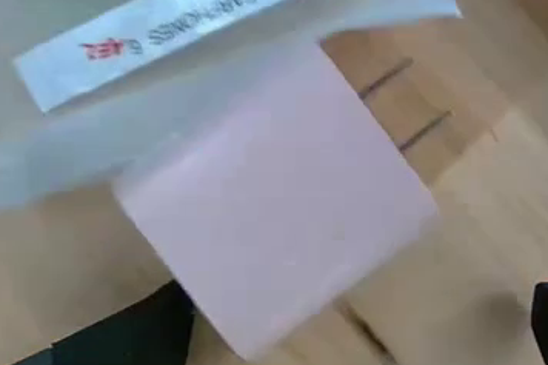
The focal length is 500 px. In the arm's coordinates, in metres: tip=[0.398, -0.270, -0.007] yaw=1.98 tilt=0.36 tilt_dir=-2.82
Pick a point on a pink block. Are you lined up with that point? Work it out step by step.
Pink block: at (277, 196)
Where the gripper would land: (367, 307)
Error right in the image ~ -0.019 m
Error up in the image ~ 0.022 m
Image right, in the arm's axes = (cos(yaw), sin(yaw)) = (cos(1.98), sin(1.98)) = (-0.398, 0.917)
Image up, in the arm's axes = (-sin(yaw), cos(yaw)) = (-0.917, -0.398)
Move = error right * image right + error up * image up = -0.019 * (-0.398, 0.917) + 0.022 * (-0.917, -0.398) = (-0.013, -0.026) m
Target = tip + move = (0.398, -0.270) + (-0.013, -0.026) = (0.385, -0.296) m
Distance to move = sqrt((-0.013)**2 + (-0.026)**2) = 0.029 m
Lined up (within 0.02 m)? 0.029 >= 0.02, so no
